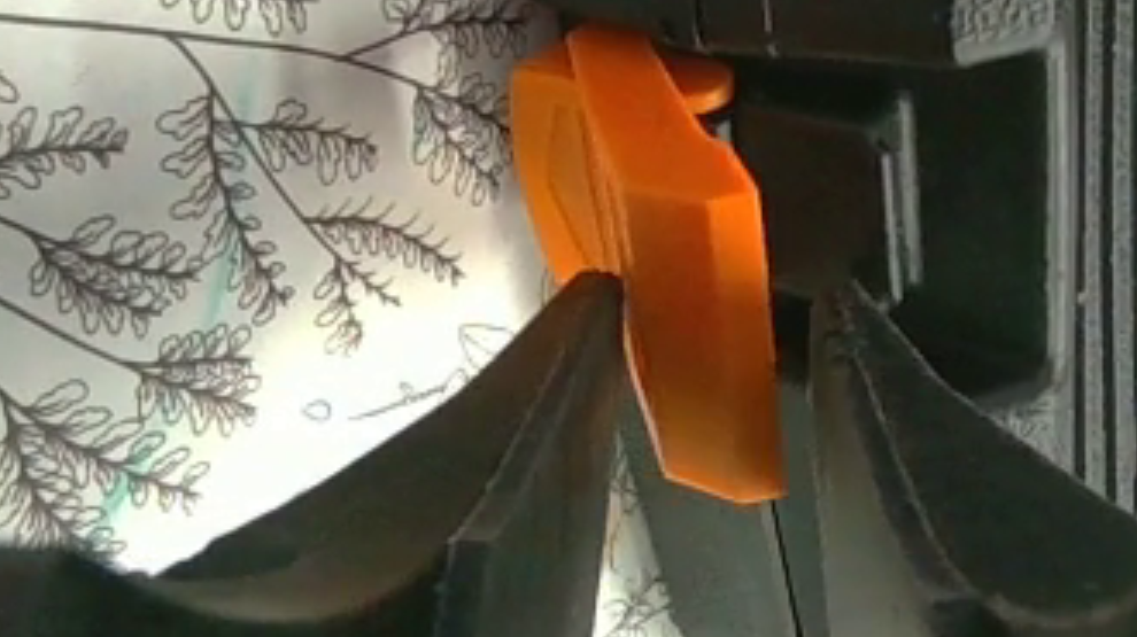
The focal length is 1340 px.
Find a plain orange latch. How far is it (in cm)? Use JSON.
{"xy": [639, 197], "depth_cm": 12.9}
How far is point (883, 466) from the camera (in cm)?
9.0
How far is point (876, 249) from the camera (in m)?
0.149
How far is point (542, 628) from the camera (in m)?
0.089
